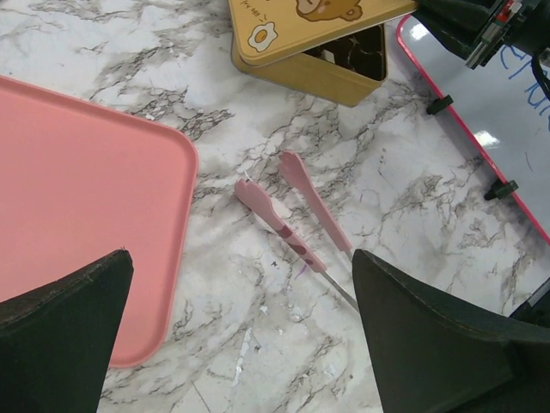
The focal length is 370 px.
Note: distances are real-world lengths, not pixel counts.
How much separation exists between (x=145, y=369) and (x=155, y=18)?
0.359 metres

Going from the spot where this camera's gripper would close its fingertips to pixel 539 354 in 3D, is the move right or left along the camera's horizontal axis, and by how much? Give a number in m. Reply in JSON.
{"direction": "right", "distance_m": 0.051}

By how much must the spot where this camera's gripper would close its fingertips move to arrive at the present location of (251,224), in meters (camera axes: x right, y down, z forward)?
(-0.011, -0.002, 0.237)

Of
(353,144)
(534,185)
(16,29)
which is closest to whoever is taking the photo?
(16,29)

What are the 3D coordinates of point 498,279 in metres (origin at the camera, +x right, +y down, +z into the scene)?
(0.307, 0.100, 0.521)

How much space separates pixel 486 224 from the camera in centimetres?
54.2

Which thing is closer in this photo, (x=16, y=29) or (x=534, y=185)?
(x=16, y=29)

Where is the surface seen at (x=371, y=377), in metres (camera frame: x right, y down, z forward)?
(0.103, 0.181, 0.396)

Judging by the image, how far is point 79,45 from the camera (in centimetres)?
36.0

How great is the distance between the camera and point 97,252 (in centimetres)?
31.3

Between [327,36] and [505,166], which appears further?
[505,166]

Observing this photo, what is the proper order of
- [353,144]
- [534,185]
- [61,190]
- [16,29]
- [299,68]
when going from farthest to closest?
[534,185]
[353,144]
[299,68]
[16,29]
[61,190]

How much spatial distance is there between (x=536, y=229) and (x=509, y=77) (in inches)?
8.51

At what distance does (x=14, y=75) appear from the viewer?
32.6 cm

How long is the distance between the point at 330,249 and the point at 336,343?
3.94 inches

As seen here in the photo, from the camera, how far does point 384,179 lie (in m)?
0.482

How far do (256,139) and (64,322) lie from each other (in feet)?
1.121

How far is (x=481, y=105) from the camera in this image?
20.83 inches

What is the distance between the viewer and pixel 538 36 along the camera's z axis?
313 millimetres

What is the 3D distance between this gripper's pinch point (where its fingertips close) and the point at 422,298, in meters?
0.074

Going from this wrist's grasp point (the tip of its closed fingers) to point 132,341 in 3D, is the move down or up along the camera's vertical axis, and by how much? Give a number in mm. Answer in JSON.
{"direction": "down", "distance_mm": 93}

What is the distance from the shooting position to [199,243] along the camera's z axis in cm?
35.7

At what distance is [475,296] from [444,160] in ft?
0.626

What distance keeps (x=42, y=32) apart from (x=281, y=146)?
0.264 meters

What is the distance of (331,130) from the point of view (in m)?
0.467

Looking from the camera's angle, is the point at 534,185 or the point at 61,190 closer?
the point at 61,190

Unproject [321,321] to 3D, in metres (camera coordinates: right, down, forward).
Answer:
(0.049, 0.120, 0.389)
